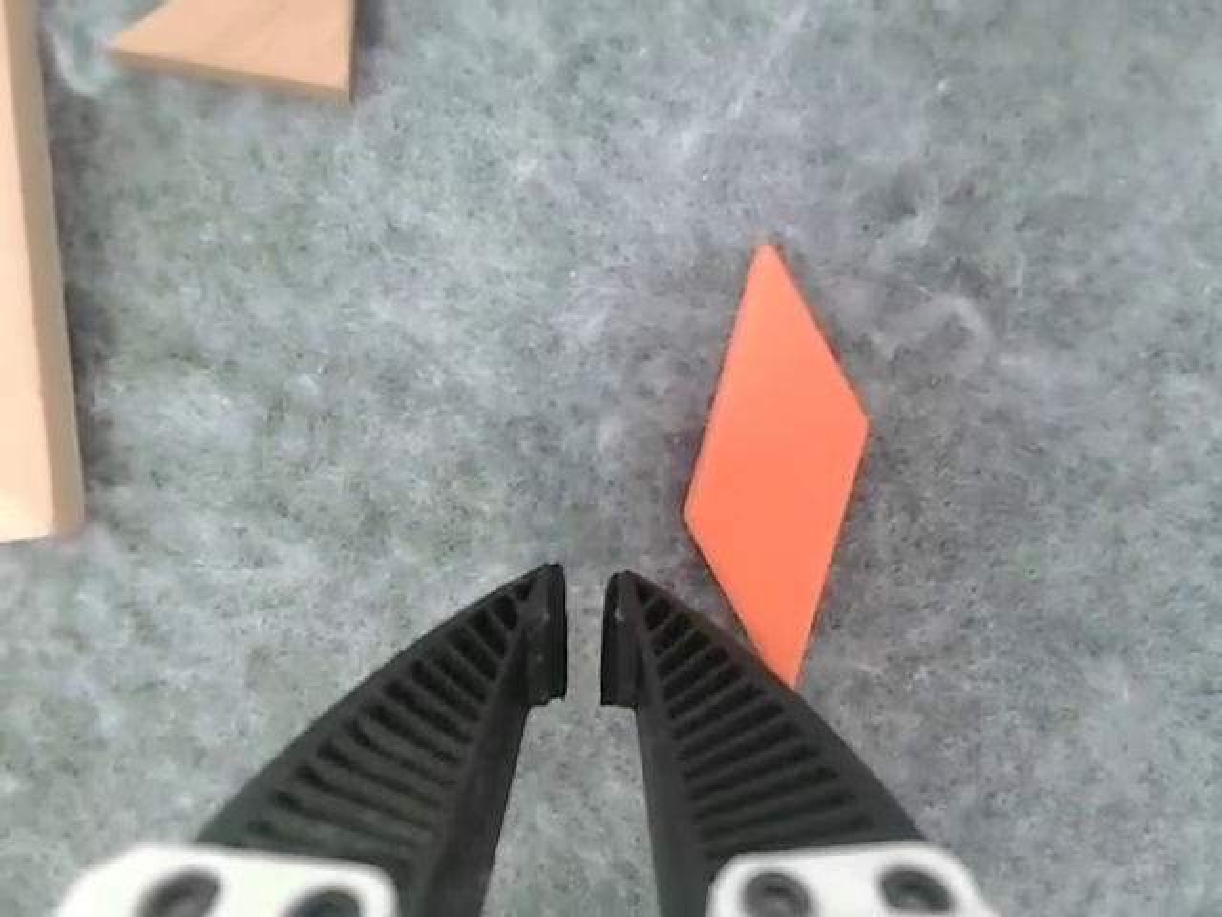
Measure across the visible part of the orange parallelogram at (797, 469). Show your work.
Actual span ≈ 2.6 cm
Edge pixels: (701, 443), (854, 486)
Apparent span = √((854 - 701)² + (486 - 443)²) = 159 px
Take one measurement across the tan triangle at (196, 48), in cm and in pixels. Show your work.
Actual span ≈ 3.5 cm
Edge pixels: (111, 48), (352, 48)
Apparent span = 352 - 111 = 241 px
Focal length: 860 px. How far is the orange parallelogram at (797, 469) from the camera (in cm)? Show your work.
Depth = focal length · actual span / apparent span = 860 · 2.6 / 159 = 14.1 cm
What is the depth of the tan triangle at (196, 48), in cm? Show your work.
Depth = focal length · actual span / apparent span = 860 · 3.5 / 241 = 12.5 cm
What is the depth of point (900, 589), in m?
0.156
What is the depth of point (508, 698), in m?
0.110
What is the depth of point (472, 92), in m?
0.146
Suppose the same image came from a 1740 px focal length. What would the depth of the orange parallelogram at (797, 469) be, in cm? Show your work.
Depth = focal length · actual span / apparent span = 1740 · 2.6 / 159 = 28.5 cm
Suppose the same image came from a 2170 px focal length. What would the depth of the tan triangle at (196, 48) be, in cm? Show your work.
Depth = focal length · actual span / apparent span = 2170 · 3.5 / 241 = 31.5 cm
